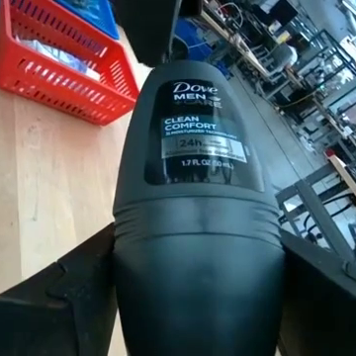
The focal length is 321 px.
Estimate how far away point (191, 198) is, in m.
0.078
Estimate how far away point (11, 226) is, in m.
0.223
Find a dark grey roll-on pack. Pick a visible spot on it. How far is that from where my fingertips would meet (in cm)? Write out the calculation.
Where the fingertips would meet: at (189, 235), depth ≈ 10.9 cm
Dark grey roll-on pack: at (194, 130), depth ≈ 8.6 cm
Forward = object depth − fingertip depth = 8.6 − 10.9 = -2.3 cm
Right of the fingertips ≈ -0.1 cm
Down from the fingertips ≈ -3.2 cm
Straight-line distance = √(forward² + right² + down²) = √((-2.3)² + (-0.1)² + (-3.2)²) = 3.9 cm
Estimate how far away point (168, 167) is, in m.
0.082
